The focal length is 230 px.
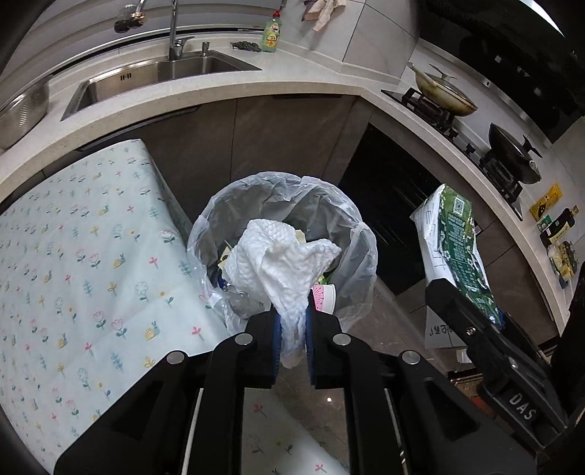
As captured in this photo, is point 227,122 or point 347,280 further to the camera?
point 227,122

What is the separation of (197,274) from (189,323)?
0.055 metres

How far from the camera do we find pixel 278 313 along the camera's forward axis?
9.7cm

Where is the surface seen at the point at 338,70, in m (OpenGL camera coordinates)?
(0.183, 0.674, -0.716)

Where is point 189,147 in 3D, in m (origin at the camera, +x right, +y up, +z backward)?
(-0.264, 0.228, -0.497)

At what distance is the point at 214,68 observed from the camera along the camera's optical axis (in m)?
0.641

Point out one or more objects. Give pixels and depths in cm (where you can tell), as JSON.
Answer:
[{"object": "steel colander", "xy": [22, 113]}, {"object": "sink", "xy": [161, 77], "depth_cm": 59.0}, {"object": "crumpled paper towel", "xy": [282, 263]}, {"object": "worktop", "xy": [205, 95], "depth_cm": 39.6}]

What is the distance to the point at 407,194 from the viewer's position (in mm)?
784

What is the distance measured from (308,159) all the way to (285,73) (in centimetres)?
39.8

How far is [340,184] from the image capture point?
1.040 metres

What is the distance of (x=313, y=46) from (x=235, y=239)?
934 millimetres

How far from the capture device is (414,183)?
29.17 inches

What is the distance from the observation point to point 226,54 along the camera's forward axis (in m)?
0.615

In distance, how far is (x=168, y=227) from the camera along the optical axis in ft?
0.838

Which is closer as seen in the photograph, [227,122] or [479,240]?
[227,122]

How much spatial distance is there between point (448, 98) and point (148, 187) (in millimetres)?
997

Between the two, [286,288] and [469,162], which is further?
[469,162]

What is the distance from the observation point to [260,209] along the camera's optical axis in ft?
1.222
